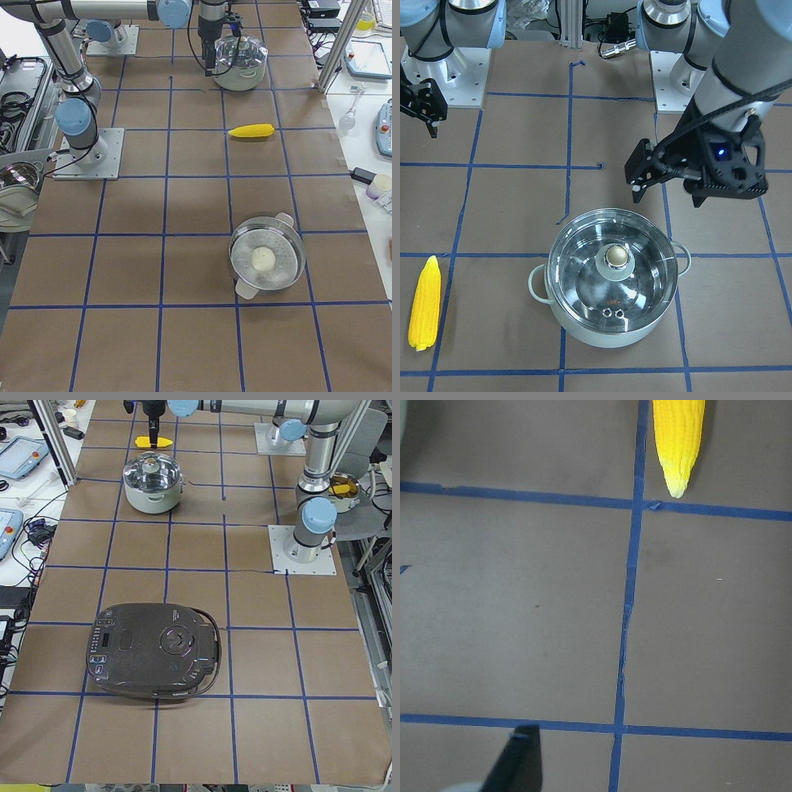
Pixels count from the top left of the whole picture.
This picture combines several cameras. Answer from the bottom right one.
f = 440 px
- the corn at 678,409 forward distance from tips along the gripper's axis: 24.4 cm
- L/R of the corn at 678,409 w.r.t. gripper: right
- the corn at 678,409 above/below tool axis (wrist cam): 17.5 cm up
